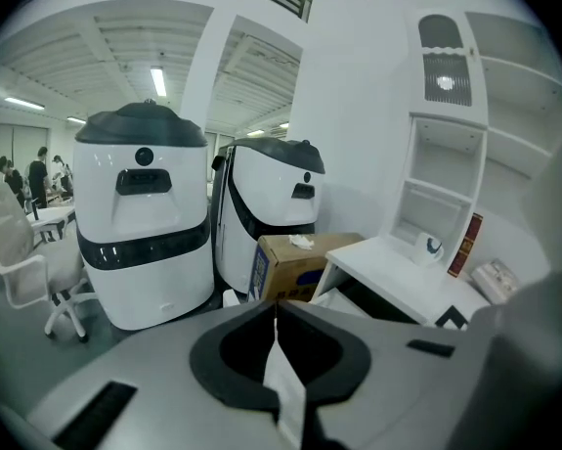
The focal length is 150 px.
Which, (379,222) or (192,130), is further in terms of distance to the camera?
(379,222)

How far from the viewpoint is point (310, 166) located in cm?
72.2

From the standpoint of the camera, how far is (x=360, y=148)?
0.837 metres

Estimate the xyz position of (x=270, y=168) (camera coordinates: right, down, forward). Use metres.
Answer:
(-0.046, -0.248, 0.626)

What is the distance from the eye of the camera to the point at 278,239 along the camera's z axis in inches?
20.99

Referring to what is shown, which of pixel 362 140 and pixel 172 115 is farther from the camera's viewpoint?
pixel 362 140

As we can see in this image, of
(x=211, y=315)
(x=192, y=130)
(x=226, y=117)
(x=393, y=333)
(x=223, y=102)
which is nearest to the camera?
(x=393, y=333)

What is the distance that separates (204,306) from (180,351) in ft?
2.802

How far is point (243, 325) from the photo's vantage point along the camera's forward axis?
7.1cm

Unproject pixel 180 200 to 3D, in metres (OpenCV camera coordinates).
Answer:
(-0.351, -0.088, 0.451)

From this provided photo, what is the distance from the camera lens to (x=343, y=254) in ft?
1.133

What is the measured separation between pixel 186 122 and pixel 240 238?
1.799 feet

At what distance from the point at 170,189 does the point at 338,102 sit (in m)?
1.250

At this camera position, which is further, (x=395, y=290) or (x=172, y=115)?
(x=172, y=115)

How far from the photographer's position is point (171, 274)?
1.579ft

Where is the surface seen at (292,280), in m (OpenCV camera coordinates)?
(0.041, 0.188, 0.485)

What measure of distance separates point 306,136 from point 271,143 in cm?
76.8

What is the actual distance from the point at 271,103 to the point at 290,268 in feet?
13.484

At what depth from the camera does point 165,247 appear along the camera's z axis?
0.445 meters

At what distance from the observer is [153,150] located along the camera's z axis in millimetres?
328

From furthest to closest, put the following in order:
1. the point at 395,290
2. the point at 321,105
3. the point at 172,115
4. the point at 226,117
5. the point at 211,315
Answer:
the point at 226,117 → the point at 321,105 → the point at 172,115 → the point at 395,290 → the point at 211,315

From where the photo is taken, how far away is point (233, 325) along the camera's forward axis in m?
0.068

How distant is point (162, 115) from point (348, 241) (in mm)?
885
